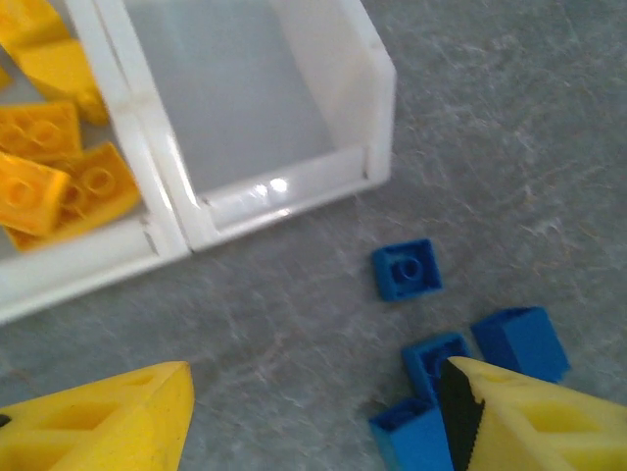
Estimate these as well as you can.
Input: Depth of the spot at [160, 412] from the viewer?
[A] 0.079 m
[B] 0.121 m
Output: [A]
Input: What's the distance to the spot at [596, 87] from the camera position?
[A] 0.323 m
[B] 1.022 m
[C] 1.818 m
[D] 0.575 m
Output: [A]
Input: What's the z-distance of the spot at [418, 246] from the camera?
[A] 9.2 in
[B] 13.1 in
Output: [A]
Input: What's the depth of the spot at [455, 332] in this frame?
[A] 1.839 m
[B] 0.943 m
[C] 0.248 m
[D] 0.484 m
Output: [C]
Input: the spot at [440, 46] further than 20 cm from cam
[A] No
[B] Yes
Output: [B]
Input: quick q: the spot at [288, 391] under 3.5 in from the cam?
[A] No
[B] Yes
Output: [A]
